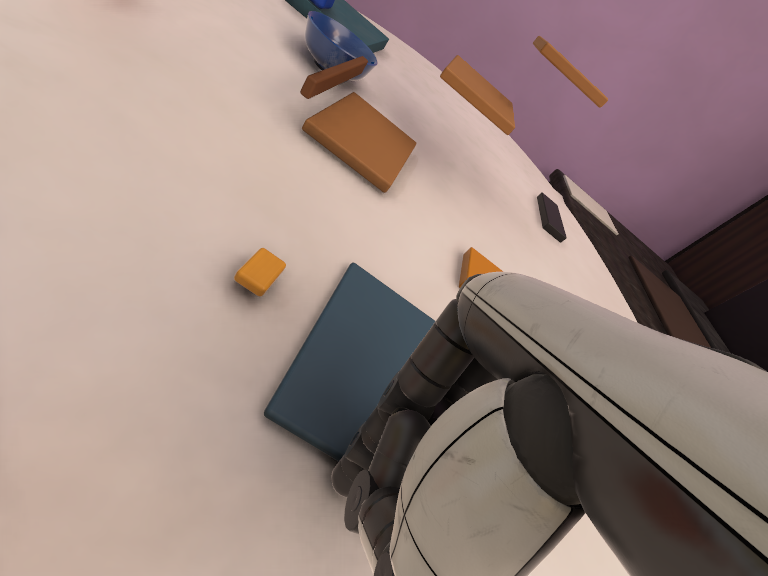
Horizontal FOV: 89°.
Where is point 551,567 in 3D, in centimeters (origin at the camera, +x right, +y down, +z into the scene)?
(11.7, 19.5, 27.2)

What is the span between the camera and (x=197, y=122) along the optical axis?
1.141 ft

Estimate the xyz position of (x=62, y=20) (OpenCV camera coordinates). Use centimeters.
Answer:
(-27.0, -22.5, 32.8)

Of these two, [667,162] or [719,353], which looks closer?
[719,353]

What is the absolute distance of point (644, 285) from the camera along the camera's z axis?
106.0 centimetres

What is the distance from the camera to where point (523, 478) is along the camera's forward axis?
9.0 cm

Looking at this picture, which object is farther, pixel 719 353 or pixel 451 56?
pixel 451 56

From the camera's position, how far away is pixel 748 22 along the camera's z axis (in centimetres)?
117.3

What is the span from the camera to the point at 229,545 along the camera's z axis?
176mm

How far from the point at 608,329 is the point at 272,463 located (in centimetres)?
18.0

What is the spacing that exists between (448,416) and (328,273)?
0.23 meters

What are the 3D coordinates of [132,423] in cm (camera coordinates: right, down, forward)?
(-11.8, 6.4, 18.3)

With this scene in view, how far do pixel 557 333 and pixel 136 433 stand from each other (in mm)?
187

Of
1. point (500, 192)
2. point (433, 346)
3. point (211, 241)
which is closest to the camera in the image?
point (433, 346)

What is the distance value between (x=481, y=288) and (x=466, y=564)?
89 mm

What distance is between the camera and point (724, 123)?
132.7 cm

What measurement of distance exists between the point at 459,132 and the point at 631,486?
2.841 feet

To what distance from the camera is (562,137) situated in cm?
146.8

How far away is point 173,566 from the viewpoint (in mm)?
161

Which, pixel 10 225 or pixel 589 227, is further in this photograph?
pixel 589 227

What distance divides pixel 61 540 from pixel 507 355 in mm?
179

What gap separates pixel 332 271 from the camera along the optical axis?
1.081ft

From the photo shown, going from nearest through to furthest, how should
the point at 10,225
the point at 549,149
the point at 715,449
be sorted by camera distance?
the point at 715,449
the point at 10,225
the point at 549,149
